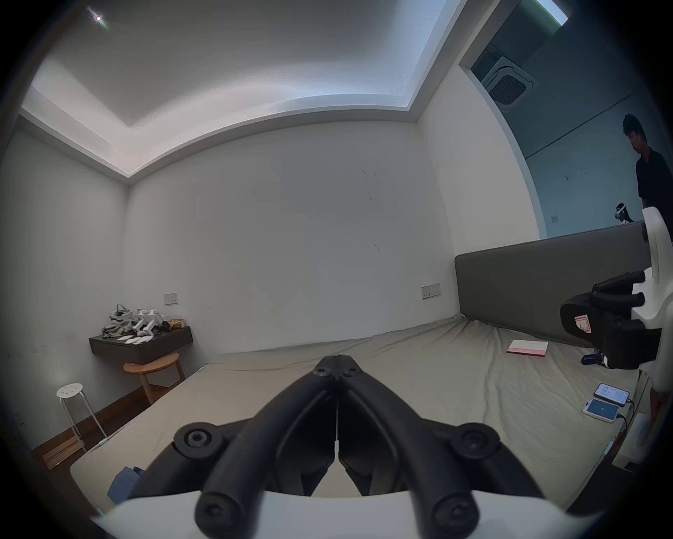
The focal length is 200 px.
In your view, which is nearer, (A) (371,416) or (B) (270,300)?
(A) (371,416)

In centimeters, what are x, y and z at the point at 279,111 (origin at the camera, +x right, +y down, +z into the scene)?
(-50.7, -140.9, 134.9)

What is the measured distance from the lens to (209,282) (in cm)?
136.7

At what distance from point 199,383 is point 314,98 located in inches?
92.34

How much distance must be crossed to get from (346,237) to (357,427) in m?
1.407

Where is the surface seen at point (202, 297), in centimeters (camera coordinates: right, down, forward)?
(-107.5, 22.0, 135.9)

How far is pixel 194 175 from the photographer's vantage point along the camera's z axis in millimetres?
1386

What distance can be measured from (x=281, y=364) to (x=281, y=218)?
1016 millimetres

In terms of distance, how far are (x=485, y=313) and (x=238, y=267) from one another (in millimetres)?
1810

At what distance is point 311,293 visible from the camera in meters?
1.411

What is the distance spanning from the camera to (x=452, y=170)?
127.5cm

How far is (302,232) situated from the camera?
1425 mm

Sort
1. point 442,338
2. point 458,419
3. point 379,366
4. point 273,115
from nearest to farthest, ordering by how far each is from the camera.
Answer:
point 458,419 → point 379,366 → point 442,338 → point 273,115

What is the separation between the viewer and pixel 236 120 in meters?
1.323

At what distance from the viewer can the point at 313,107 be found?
4.432ft

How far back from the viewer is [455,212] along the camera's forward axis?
4.505 feet

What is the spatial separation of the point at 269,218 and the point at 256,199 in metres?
0.203

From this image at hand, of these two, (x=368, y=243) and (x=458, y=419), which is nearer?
(x=458, y=419)

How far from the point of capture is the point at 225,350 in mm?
1352

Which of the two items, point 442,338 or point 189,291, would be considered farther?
point 189,291

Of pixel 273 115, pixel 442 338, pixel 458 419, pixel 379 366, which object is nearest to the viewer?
pixel 458 419

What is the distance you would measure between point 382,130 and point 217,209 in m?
1.596

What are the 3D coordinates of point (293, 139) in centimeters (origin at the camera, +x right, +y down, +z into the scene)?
(-36.8, -111.9, 145.1)
